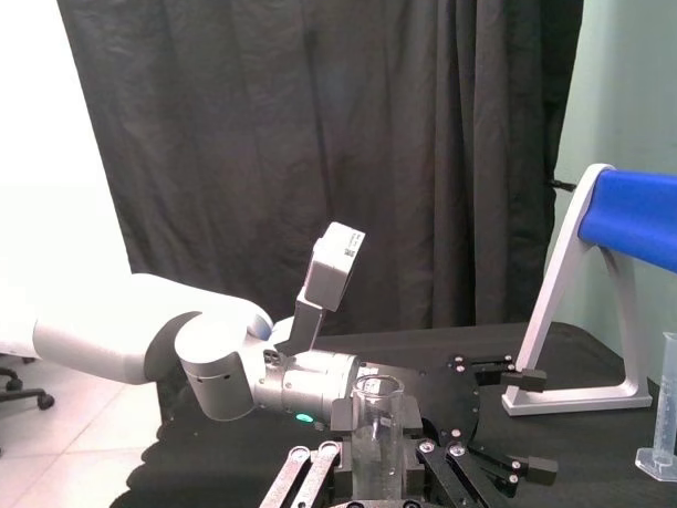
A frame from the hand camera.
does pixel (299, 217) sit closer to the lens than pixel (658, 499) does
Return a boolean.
false

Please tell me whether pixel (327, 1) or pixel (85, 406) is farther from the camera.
pixel (85, 406)

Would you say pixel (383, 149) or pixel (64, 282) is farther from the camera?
pixel (383, 149)

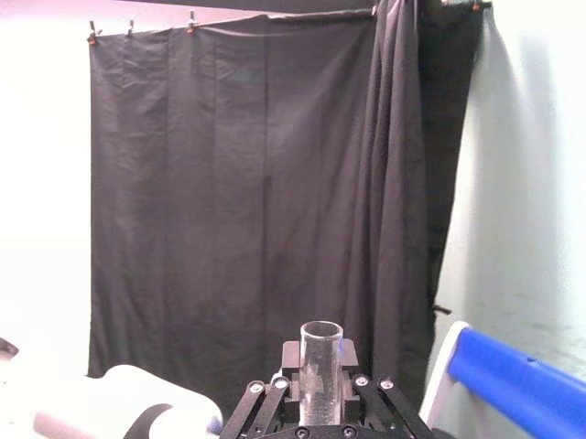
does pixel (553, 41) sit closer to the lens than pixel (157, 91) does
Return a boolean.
true

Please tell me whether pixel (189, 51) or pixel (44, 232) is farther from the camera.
pixel (44, 232)

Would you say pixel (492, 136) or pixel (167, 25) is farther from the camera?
pixel (167, 25)

